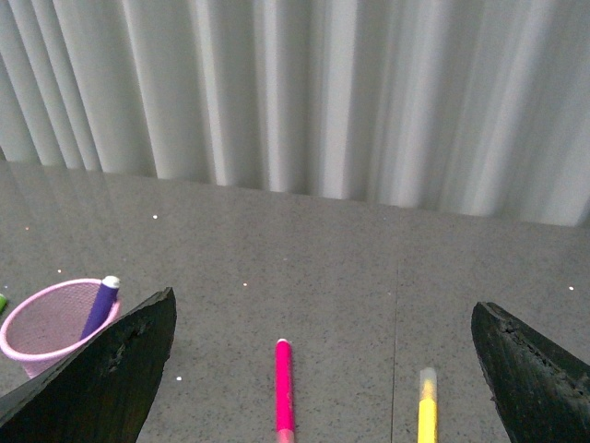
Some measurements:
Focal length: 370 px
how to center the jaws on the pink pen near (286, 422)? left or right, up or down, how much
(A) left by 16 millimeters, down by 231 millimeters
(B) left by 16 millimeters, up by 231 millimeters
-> A
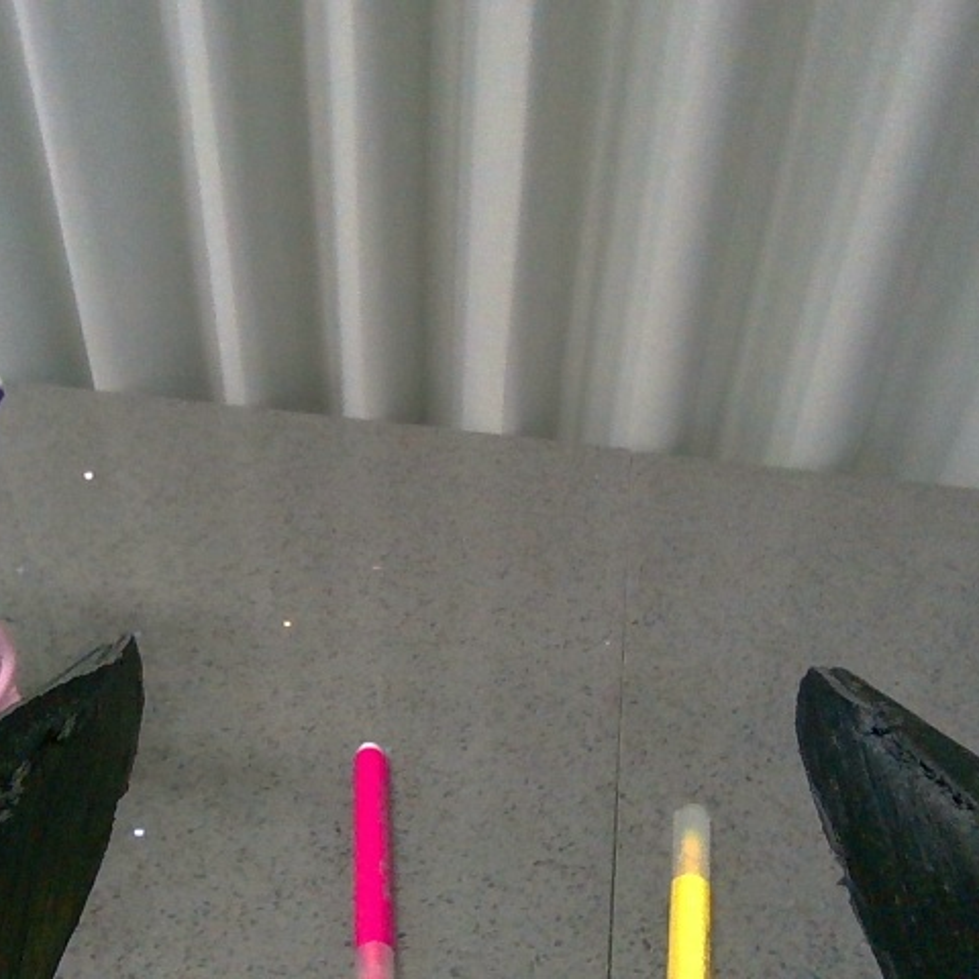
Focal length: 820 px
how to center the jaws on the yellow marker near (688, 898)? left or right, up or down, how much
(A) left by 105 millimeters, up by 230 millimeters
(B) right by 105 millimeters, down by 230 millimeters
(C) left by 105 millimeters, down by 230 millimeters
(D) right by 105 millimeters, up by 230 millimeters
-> B
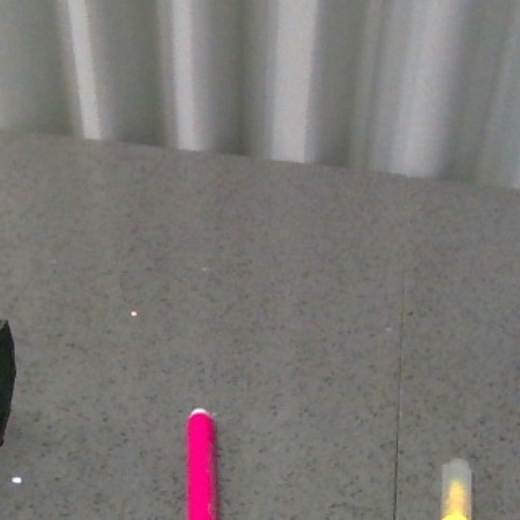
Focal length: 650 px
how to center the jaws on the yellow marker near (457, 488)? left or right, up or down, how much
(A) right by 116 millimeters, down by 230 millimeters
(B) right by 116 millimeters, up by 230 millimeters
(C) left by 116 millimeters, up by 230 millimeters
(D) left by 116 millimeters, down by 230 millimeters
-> A
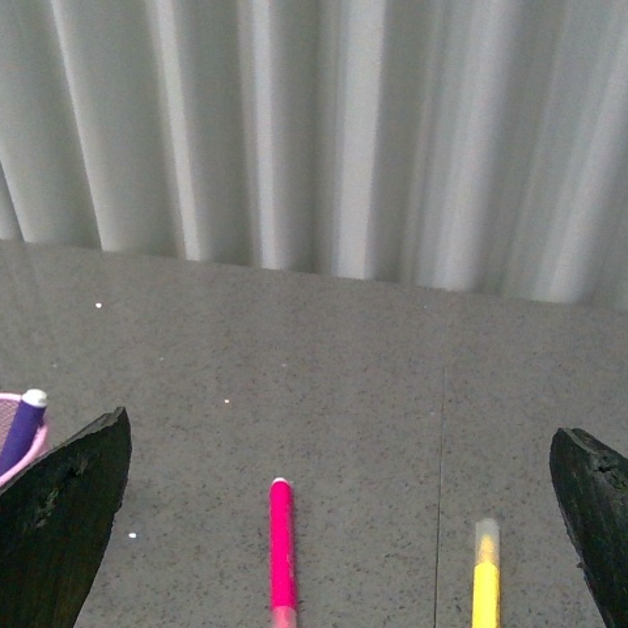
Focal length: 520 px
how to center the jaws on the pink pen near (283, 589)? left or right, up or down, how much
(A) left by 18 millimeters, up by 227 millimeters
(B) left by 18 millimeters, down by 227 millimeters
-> B
